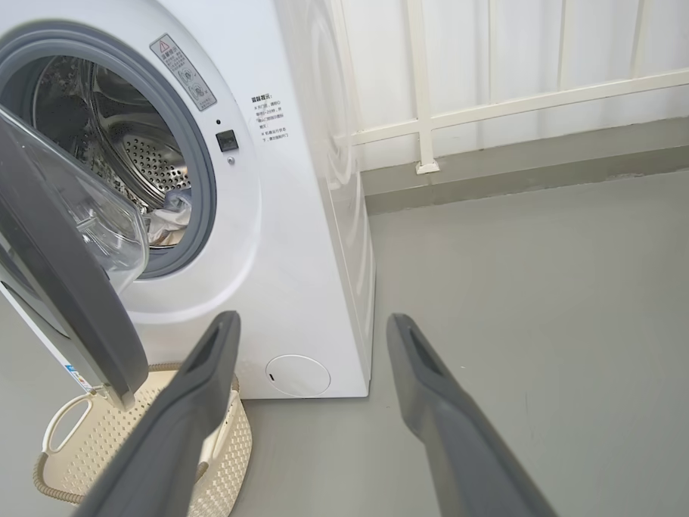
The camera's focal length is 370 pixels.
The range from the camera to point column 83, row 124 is 63 centimeters.
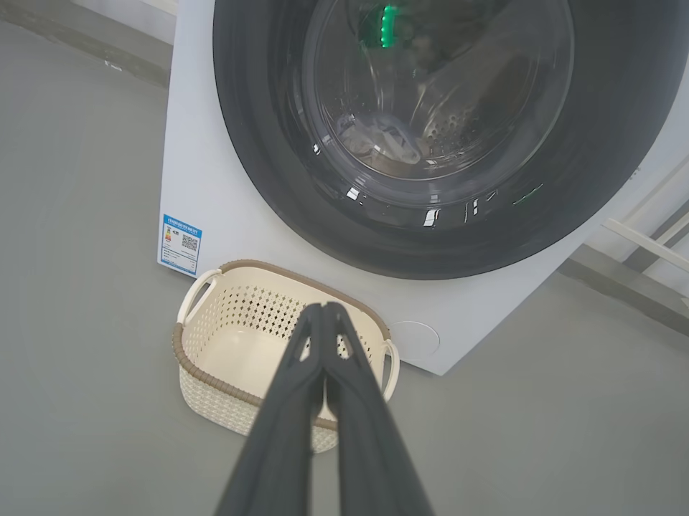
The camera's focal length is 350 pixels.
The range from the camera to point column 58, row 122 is 76 centimeters.
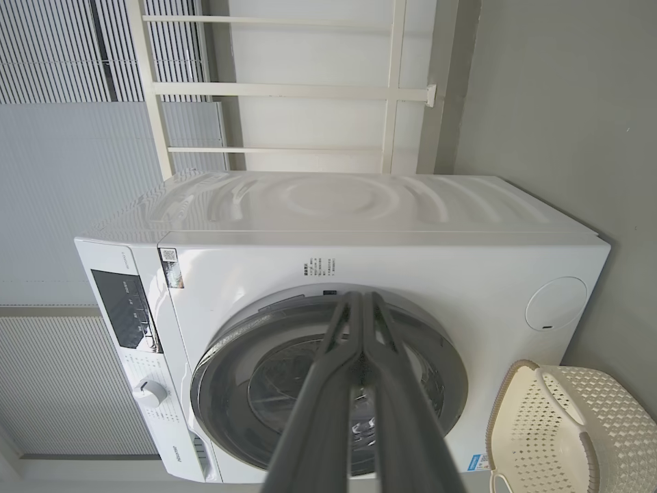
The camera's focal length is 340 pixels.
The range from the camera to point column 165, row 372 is 58 centimeters.
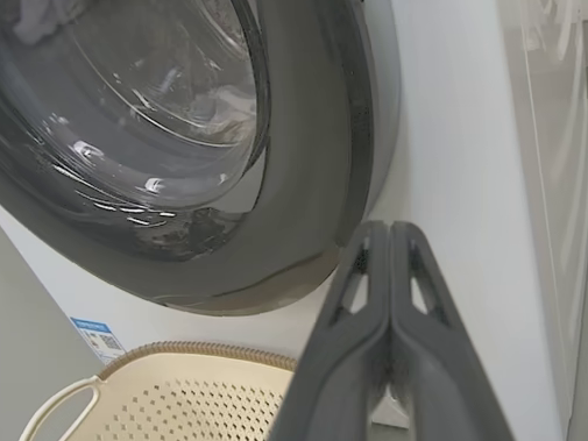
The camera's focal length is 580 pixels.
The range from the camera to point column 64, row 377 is 86 centimeters.
